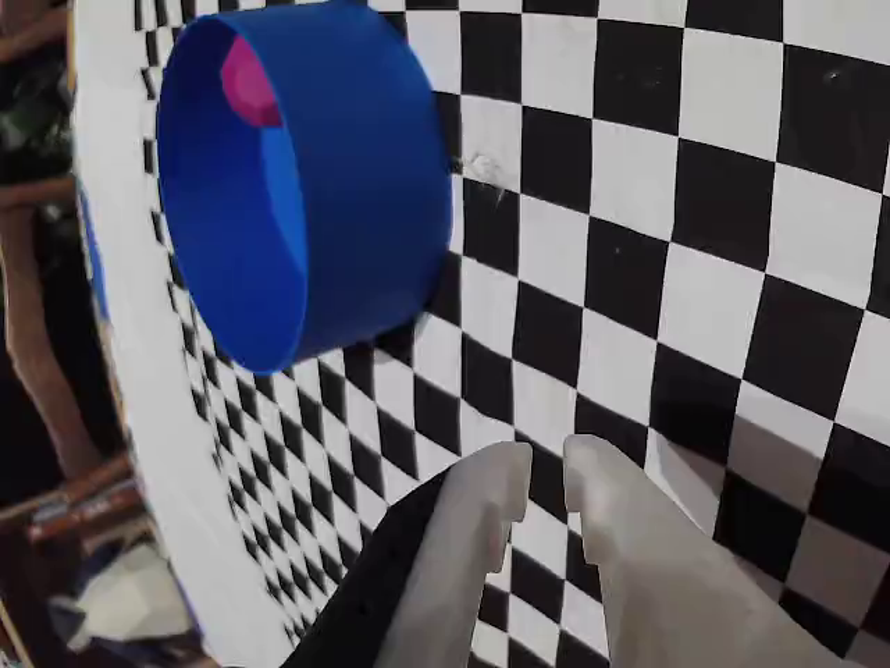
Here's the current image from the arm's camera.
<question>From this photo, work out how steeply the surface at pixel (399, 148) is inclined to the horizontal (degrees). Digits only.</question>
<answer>86</answer>
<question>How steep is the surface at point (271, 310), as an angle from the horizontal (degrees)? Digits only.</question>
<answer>87</answer>
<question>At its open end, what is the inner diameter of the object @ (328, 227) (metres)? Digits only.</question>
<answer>0.10</answer>
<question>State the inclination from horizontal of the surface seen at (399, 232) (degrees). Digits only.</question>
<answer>87</answer>
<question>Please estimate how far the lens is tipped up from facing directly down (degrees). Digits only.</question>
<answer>55</answer>
